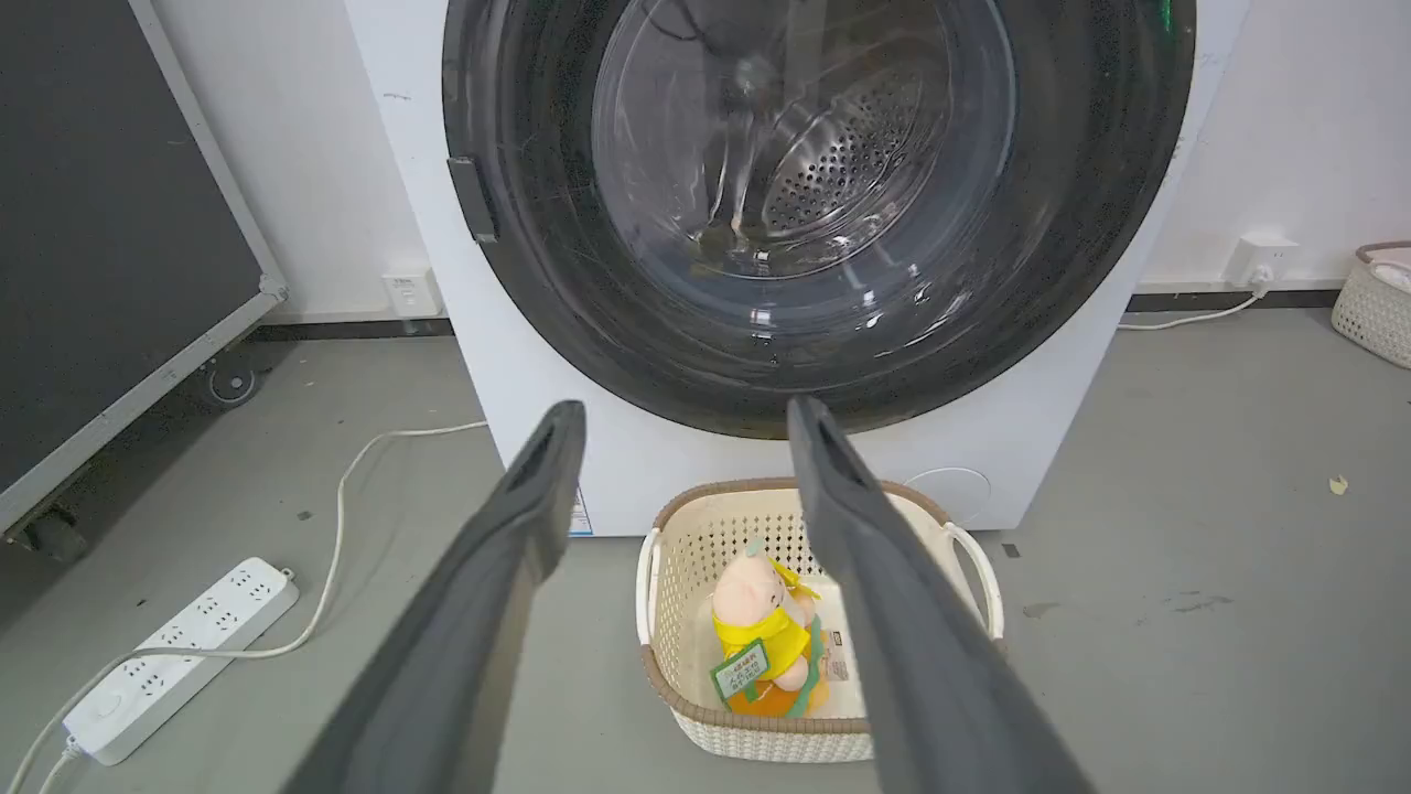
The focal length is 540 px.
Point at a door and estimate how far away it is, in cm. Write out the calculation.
Pixel: (529, 266)
Edge pixels: (467, 220), (1143, 220)
Size in pixels = 1143 - 467 = 676 px
Actual size ≈ 47.9 cm
Distance from the camera = focal length · actual size / size in pixels = 540 · 47.9 / 676 = 38.3 cm
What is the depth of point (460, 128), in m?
0.355
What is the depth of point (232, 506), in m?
0.803
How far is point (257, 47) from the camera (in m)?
0.825
